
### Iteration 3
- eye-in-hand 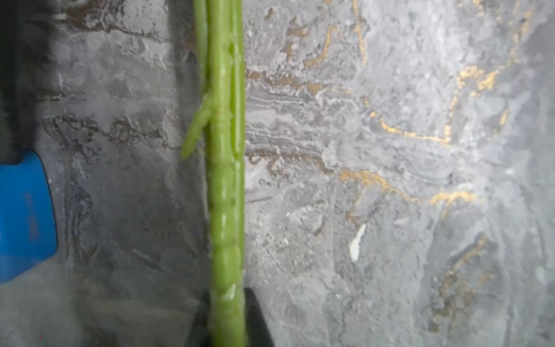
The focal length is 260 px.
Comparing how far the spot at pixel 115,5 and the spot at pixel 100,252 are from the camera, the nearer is the spot at pixel 115,5.
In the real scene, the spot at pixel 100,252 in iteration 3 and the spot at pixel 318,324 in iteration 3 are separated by 0.105 m, point to point.
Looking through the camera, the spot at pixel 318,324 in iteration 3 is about 0.124 m away.

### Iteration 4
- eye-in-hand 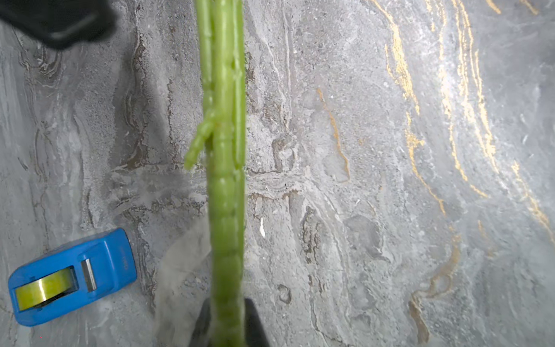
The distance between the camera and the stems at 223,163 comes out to 0.064 m.
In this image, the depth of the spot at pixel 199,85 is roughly 0.214 m.
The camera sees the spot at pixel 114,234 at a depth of 0.241 m.
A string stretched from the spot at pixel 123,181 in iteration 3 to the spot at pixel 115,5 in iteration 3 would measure 0.067 m.
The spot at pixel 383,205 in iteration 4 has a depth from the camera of 0.205 m.
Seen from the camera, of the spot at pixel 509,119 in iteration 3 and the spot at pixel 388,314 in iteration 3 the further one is the spot at pixel 388,314 in iteration 3.
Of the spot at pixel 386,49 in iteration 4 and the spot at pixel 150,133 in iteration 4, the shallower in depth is the spot at pixel 386,49 in iteration 4.
